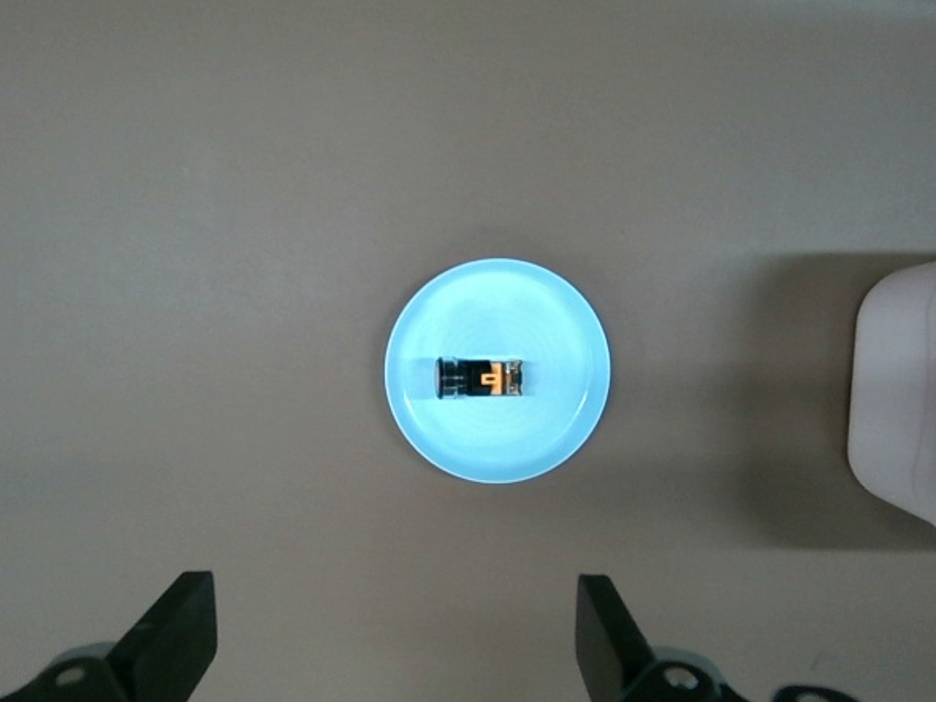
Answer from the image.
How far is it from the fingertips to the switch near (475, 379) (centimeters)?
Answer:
~32.8 centimeters
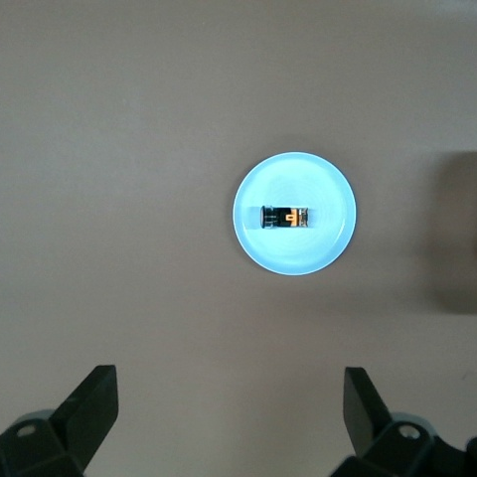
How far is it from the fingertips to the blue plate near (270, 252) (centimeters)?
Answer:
~44.1 centimeters
